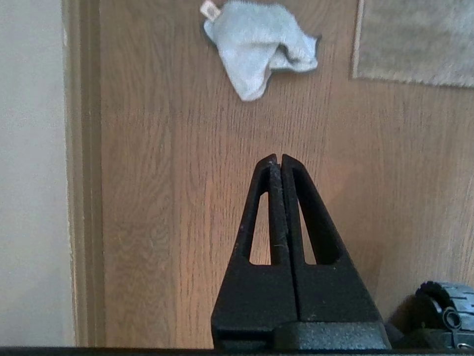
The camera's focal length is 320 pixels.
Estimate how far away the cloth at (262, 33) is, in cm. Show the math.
Physical size: about 12.0 cm
Edges: (219, 56), (294, 17)
Size in pixels = sqrt((294 - 219)^2 + (56 - 17)^2) = 85 px
Distance = focal length * physical size / size in pixels = 320 * 12.0 / 85 = 45.2 cm
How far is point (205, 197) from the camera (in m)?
0.559
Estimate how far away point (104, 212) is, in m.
0.563
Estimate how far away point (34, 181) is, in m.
0.404
